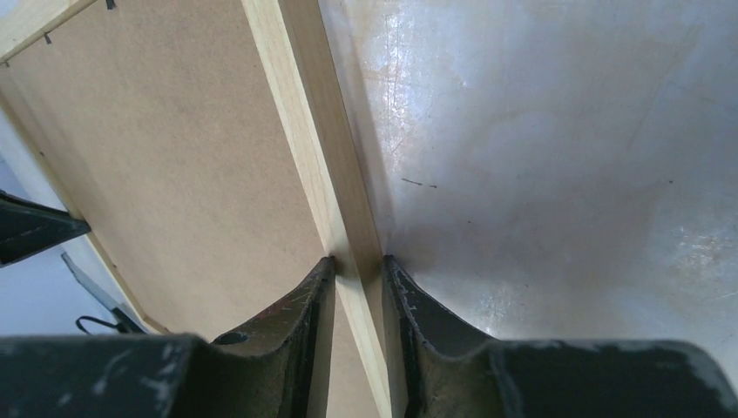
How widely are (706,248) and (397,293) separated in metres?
0.072

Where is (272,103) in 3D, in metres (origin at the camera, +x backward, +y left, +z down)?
(-0.143, 0.037, -0.040)

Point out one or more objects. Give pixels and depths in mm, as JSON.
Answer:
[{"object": "rail", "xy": [305, 131], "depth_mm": 123}]

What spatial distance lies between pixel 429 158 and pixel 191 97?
12.5 cm

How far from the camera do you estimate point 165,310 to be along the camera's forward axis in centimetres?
42.4

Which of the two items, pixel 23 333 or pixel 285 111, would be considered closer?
pixel 285 111

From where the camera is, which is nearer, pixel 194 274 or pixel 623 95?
pixel 623 95

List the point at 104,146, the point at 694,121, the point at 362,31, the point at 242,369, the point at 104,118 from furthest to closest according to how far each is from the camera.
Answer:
the point at 104,146 > the point at 104,118 > the point at 362,31 > the point at 694,121 > the point at 242,369

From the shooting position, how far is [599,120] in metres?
0.083

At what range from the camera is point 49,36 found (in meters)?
0.239

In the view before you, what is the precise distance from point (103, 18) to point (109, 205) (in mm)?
217

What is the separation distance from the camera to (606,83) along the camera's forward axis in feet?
0.258

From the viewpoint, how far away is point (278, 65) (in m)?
0.118

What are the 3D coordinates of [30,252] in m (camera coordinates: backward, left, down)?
(-0.395, 0.359, 0.046)

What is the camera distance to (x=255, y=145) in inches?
6.44

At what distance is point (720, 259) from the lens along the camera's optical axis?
82 millimetres

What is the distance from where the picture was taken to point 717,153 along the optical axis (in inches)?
2.89

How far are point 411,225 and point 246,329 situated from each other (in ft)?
0.230
